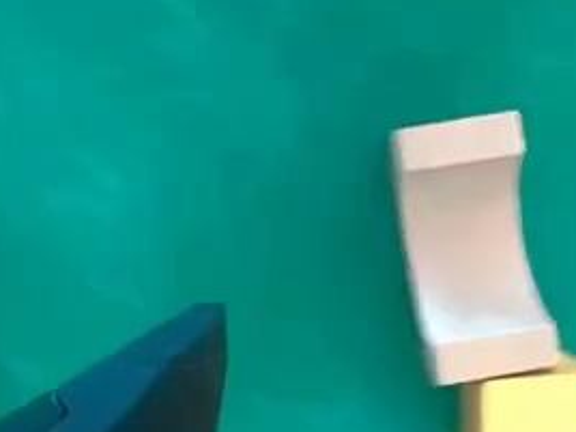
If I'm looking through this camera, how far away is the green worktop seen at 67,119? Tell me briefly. Its depth is about 20.3 centimeters.
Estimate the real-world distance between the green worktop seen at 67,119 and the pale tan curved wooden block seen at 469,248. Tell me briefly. Approximately 11.7 centimeters.
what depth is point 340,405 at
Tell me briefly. Point 340,405 sits about 19.3 centimeters away.
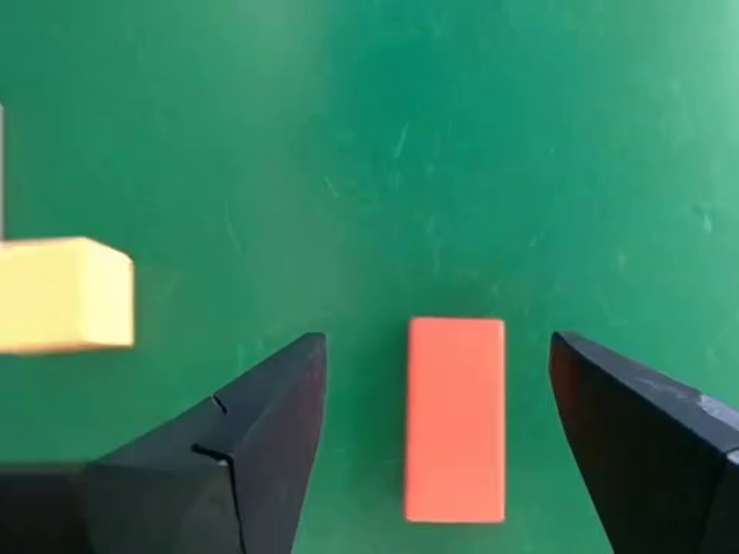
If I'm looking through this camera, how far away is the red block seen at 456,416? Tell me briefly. Its depth is about 14.9 centimeters.
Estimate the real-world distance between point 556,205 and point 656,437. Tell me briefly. Approximately 12.4 centimeters.
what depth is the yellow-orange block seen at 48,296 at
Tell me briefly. The yellow-orange block seen at 48,296 sits about 14.3 centimeters away.
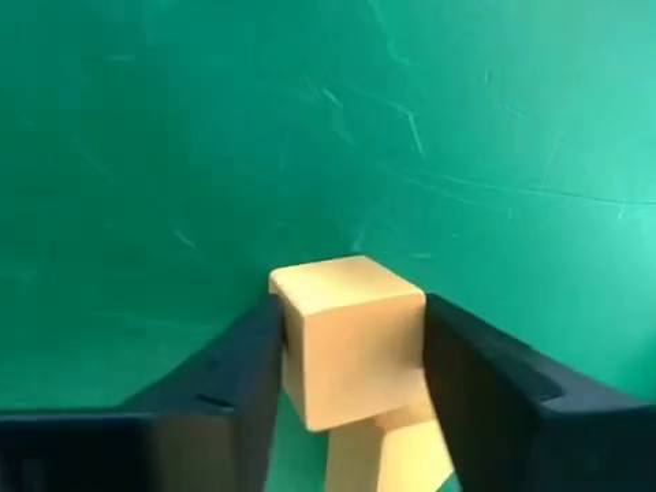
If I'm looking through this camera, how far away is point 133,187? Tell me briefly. Its depth is about 10.3 centimeters.
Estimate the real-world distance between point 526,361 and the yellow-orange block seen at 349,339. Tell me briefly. Approximately 3.6 centimeters.
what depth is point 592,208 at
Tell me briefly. Point 592,208 sits about 15.8 centimeters away.
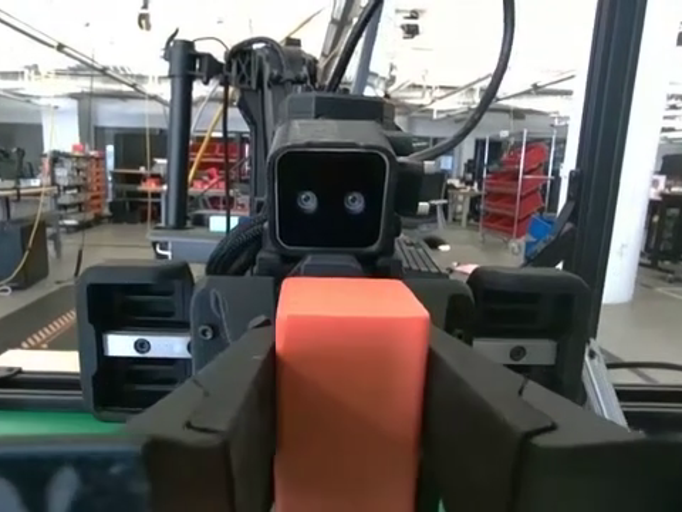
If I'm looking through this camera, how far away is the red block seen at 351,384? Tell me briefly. Its depth is about 9.0 centimeters.
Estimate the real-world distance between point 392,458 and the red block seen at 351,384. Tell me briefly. Approximately 1.8 centimeters.
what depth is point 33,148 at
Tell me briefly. Point 33,148 sits about 460.0 centimeters away.
